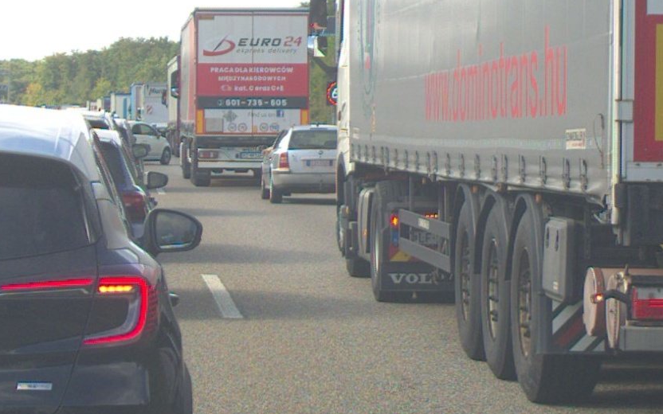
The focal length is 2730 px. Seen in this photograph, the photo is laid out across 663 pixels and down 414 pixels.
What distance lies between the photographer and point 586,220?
11.4m

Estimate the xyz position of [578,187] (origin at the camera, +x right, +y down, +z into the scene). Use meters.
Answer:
(1.18, -0.09, 13.18)

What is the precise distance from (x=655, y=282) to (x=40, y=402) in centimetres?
582

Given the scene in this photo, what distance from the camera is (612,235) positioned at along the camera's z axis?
1324 centimetres

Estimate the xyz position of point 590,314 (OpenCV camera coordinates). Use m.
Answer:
(1.07, 0.44, 11.35)

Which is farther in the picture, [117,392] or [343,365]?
[343,365]

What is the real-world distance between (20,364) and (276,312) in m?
14.0

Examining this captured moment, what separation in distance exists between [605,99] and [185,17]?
48.3m

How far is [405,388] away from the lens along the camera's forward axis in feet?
50.3

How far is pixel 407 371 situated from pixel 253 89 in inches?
1715

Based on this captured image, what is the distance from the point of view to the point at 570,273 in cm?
1384

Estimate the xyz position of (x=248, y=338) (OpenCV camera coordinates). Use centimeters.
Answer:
(-57, 89, 1861)

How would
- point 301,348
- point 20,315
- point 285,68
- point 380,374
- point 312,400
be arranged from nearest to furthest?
point 20,315 < point 312,400 < point 380,374 < point 301,348 < point 285,68

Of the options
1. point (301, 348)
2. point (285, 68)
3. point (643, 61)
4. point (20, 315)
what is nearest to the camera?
point (20, 315)

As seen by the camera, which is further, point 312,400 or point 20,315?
point 312,400

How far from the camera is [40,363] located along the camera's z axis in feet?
23.5

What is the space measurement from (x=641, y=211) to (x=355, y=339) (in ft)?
24.3

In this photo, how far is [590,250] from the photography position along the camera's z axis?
11378mm

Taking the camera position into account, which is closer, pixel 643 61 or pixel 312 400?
pixel 643 61

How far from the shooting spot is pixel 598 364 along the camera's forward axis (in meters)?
14.1

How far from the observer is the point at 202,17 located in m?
59.6

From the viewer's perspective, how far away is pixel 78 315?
7.26m

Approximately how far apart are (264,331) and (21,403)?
12.2 m
